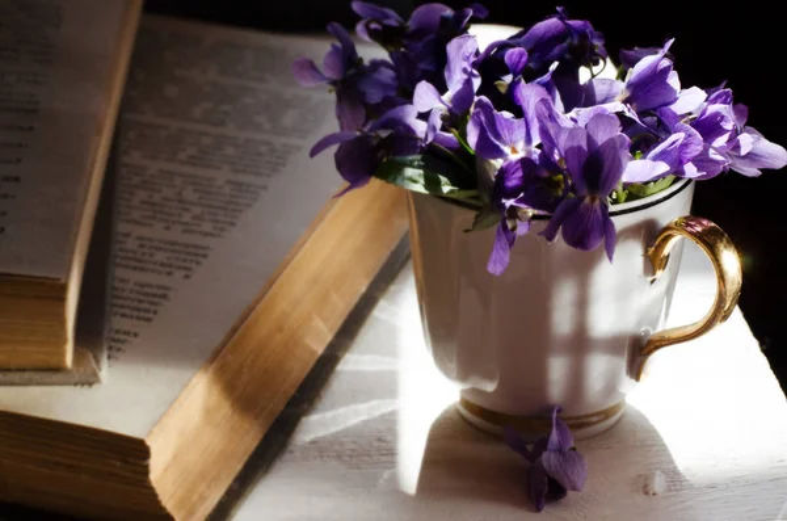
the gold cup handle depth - 0.442 metres
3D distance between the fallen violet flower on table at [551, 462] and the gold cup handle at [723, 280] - 0.071 metres
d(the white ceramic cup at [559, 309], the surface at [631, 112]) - 0.059 metres
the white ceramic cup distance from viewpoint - 0.446 metres
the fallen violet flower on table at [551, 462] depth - 0.458 metres
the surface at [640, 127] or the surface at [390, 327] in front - the surface at [640, 127]
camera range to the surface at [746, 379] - 0.507 metres
